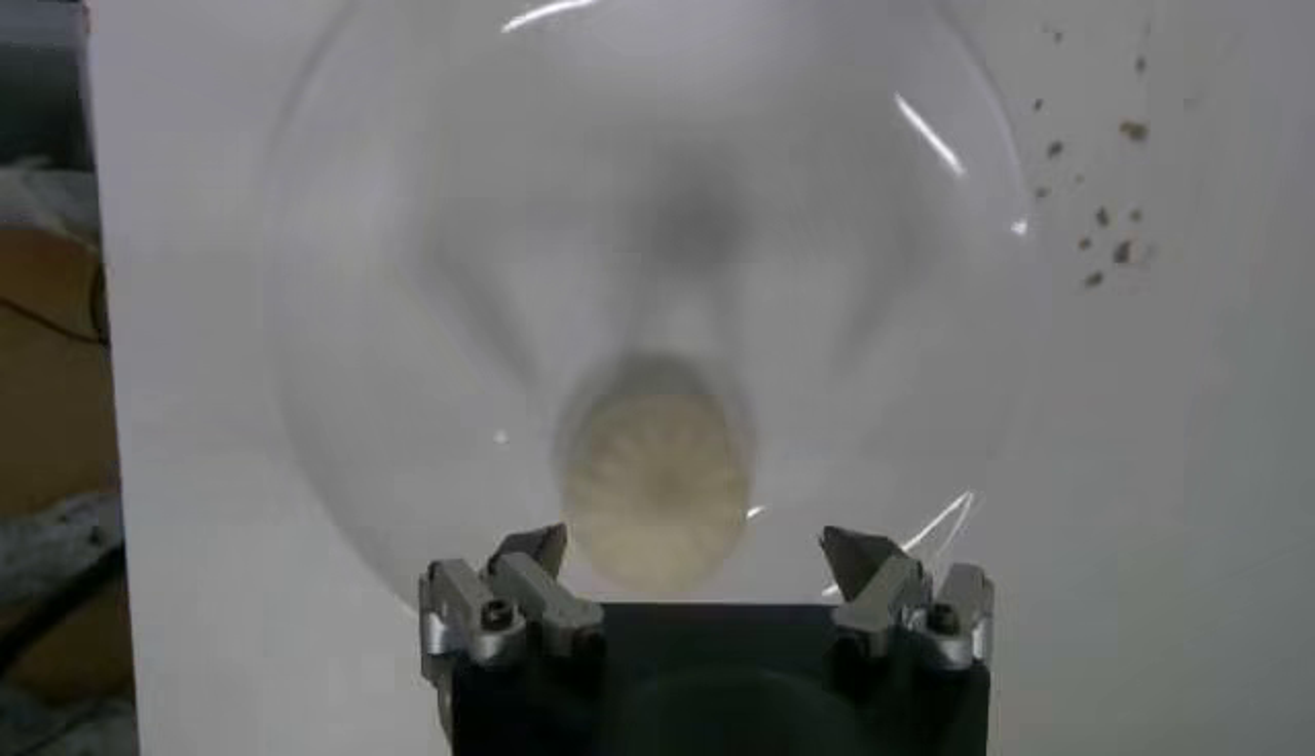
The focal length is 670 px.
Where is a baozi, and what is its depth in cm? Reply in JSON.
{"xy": [656, 477], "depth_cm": 29.6}
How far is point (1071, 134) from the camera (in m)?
0.304
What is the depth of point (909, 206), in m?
0.296
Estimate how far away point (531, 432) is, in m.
0.292
